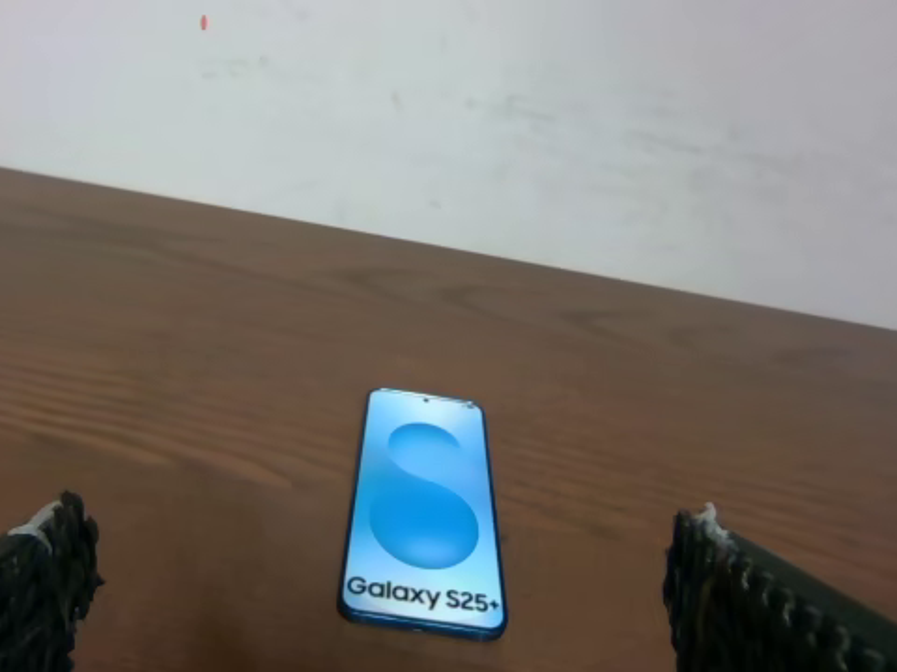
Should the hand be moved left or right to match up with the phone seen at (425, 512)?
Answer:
Going by the photo, right.
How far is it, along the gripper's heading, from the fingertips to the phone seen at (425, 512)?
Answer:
Around 16.7 cm to go.
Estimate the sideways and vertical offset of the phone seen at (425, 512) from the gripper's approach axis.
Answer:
Go 2.0 cm to the right and 14.3 cm down.
